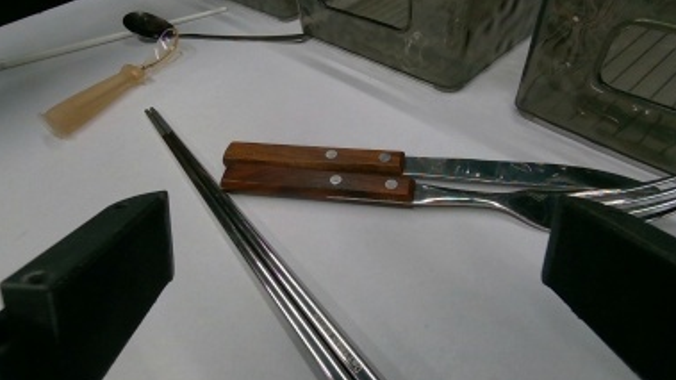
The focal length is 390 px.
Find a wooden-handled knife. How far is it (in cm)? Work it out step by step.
Location: (314, 156)
Endpoints: (225, 153), (636, 180)
Apparent size = sqrt((636 - 225)^2 + (180 - 153)^2) = 412 px
Physical size ≈ 19.5 cm
Depth = focal length * physical size / apparent size = 390 * 19.5 / 412 = 18.5 cm
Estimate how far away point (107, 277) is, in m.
0.07
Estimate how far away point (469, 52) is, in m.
0.22
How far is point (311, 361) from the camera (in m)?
0.14
